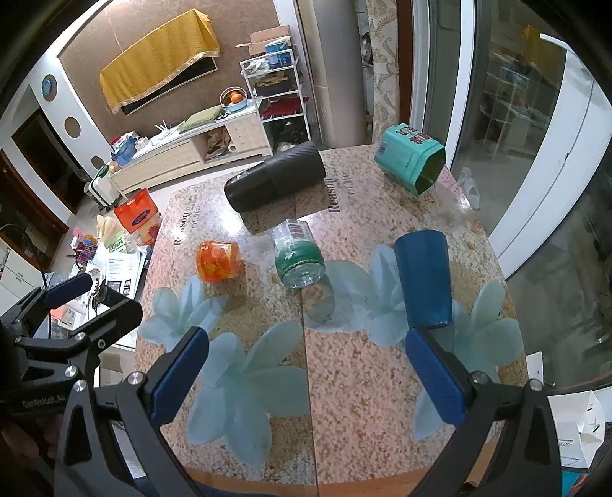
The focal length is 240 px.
From the lens, pixel column 235, row 127 is about 148.3 centimetres away.
Measured from the camera, pixel column 198, row 112 is 159.4 centimetres away.
Seen from the camera, pixel column 385, row 371 lies at a depth of 26.1 centimetres.
The depth of pixel column 385, row 90 is 107.1 centimetres.
Along the camera's viewing axis, pixel column 446, row 293 is 23.6 centimetres out.
Looking at pixel column 414, row 171 and pixel column 358, row 360, the camera sits closer to pixel column 358, row 360.
Between pixel column 198, row 112 and pixel column 385, row 371, the distance is 223.1 centimetres.
Taking depth into account, pixel column 446, row 293 and pixel column 414, row 171 are 19.8 centimetres apart.
